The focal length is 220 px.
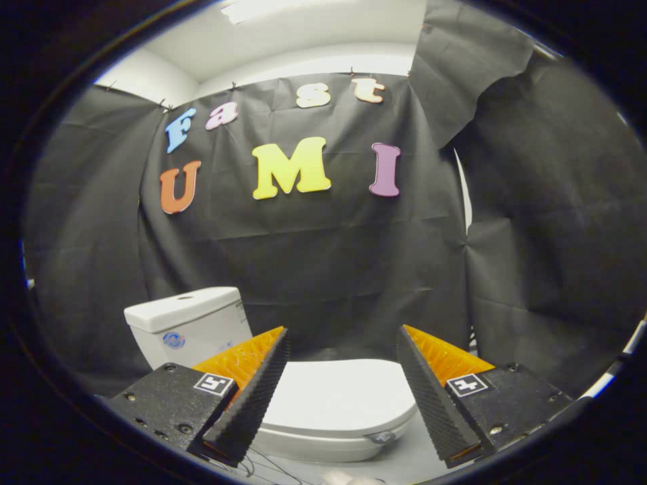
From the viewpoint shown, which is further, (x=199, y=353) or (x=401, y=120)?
(x=401, y=120)

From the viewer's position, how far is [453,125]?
677 millimetres

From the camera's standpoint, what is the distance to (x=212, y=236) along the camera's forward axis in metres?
1.105

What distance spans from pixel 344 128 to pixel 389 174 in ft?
1.220

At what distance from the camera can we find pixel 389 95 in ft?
3.098

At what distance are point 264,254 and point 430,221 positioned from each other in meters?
0.860

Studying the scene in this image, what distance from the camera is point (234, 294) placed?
2.012ft

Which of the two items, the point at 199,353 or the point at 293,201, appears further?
the point at 293,201

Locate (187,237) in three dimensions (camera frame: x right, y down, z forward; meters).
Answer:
(-0.816, -0.037, 1.109)

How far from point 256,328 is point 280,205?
811mm

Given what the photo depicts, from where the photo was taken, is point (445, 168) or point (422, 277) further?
point (422, 277)

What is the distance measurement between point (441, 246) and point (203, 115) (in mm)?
1812

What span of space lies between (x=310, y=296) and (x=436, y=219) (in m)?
0.776

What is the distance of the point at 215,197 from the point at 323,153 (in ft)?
2.130

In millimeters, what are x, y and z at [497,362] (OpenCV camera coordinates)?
(651, 539, 495)

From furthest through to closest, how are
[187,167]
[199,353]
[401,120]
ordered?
1. [187,167]
2. [401,120]
3. [199,353]

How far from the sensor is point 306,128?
102.2 centimetres

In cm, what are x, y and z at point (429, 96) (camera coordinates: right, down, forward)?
(50.6, -86.6, 75.0)

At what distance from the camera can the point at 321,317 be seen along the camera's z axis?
1.106m

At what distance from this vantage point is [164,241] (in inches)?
43.49

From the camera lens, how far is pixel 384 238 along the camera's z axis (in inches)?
41.37

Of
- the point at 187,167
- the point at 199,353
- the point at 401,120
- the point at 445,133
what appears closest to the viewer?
the point at 199,353

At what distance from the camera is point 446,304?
95.6 cm
